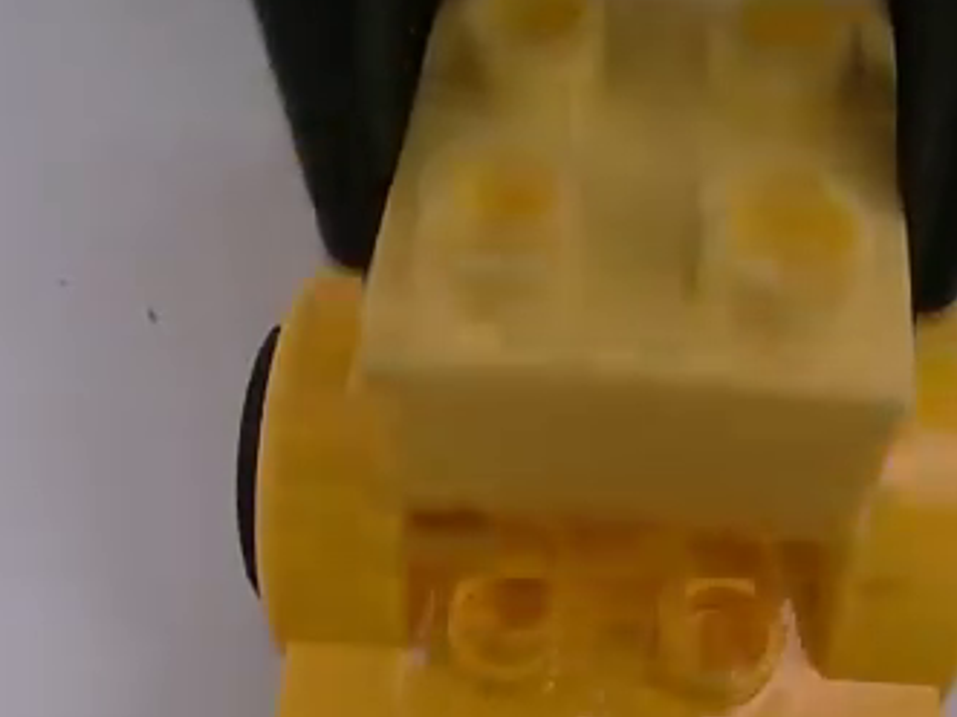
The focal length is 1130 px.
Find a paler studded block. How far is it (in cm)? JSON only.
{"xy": [637, 226], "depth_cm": 7.1}
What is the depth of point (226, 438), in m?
0.12
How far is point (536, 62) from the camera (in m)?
0.07
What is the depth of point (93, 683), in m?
0.10
